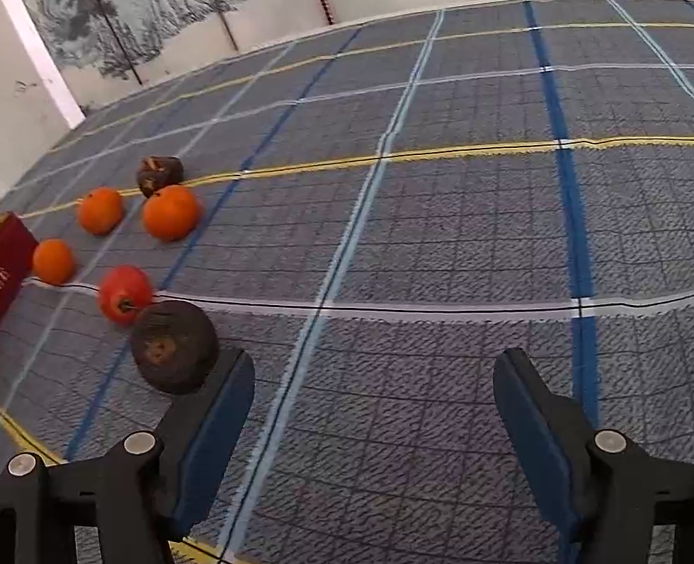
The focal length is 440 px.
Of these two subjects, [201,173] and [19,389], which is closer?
[19,389]

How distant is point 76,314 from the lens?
24.5cm

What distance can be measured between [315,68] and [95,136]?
414 mm

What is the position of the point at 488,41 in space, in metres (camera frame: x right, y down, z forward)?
(0.126, -0.213, 0.330)

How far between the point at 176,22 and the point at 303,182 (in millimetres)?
1311

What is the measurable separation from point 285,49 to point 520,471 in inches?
21.89

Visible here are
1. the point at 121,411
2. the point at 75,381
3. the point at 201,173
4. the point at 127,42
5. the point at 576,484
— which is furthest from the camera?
the point at 127,42

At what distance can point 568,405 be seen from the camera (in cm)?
8.2

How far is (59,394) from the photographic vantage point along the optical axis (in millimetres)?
200

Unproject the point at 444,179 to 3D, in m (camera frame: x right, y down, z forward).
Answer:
(0.050, -0.052, 0.214)

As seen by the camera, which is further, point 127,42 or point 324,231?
point 127,42

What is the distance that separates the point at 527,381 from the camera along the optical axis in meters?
0.09

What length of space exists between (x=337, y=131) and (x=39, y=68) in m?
2.01

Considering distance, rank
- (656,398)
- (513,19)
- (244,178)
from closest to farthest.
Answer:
1. (656,398)
2. (244,178)
3. (513,19)

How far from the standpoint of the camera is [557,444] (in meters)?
0.07

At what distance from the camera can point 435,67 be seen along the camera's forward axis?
0.32 meters

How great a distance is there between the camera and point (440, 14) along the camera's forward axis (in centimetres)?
43.1

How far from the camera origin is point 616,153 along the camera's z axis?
0.18m

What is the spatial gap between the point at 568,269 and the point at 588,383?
5.0cm

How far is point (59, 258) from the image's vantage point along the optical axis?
27.0cm

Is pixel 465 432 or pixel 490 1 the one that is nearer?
pixel 465 432

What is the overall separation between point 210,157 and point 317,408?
25.5 centimetres

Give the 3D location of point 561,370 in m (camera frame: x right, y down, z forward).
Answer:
(0.069, 0.030, 0.128)
